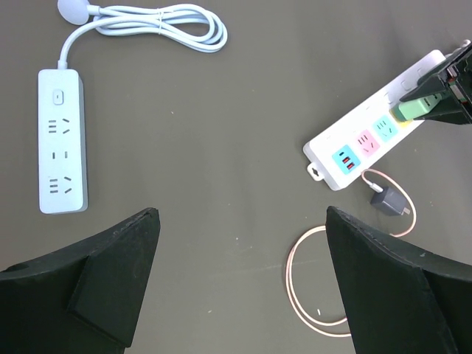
Prompt: If this photo were turned upside down, which would then appear lower in it: the white power strip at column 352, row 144 or the plug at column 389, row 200? Format: JSON
Response: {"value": "the white power strip"}

Prompt: To look directly at the plug, should a person facing the camera head-on turn right or left? Format: JSON
Response: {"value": "left"}

Prompt: If one arm comes in from the left edge of the photo and another from the right, which arm is farther from the white power strip, right or left? Format: JSON
Response: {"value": "left"}

Prompt: Seen from the camera, to align the gripper with the white power strip, should I move the gripper right or left? Format: JSON
Response: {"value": "right"}

Prompt: Should a stitched panorama frame go on the right or left edge to reveal more space on the plug's side of the gripper? Format: JSON
Response: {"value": "right"}

Prompt: Reading the picture as a north-up map, is the white power strip further south than the plug? Format: JSON
Response: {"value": "no"}

